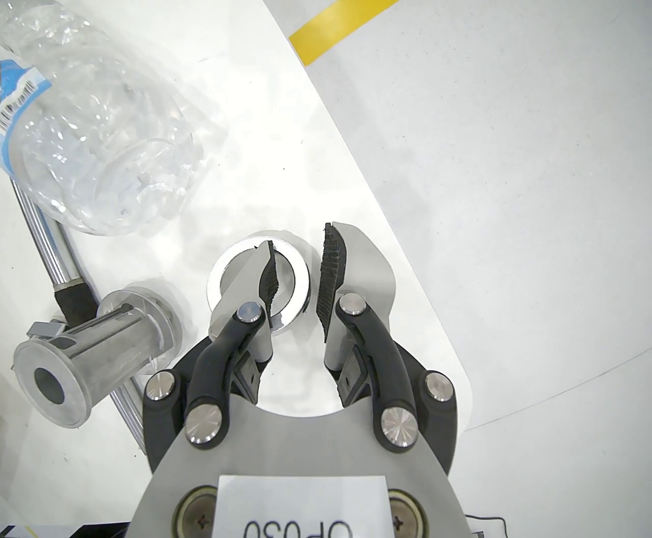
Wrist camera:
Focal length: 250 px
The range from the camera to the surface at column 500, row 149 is 23.5 in.
